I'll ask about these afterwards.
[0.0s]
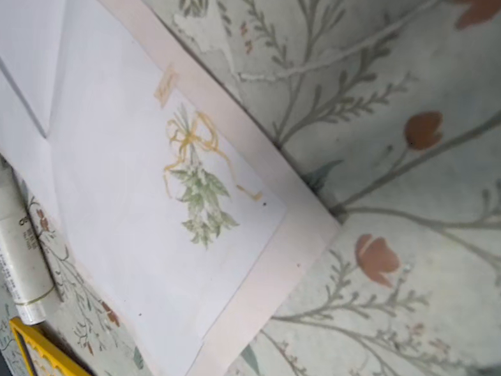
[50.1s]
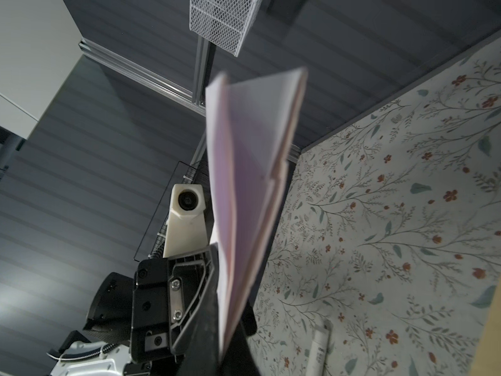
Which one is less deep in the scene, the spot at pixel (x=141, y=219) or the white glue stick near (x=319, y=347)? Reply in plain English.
Should be the white glue stick near (x=319, y=347).
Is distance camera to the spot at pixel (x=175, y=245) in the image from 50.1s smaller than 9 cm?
No.
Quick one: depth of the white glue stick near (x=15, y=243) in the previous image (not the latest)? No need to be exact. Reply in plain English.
About 29 cm.
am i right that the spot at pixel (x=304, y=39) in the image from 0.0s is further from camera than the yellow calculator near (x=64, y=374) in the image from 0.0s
No.
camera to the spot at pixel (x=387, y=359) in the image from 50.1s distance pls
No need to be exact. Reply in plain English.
Maybe 32 cm.
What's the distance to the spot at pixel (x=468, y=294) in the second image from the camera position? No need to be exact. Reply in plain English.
That's 28 cm.
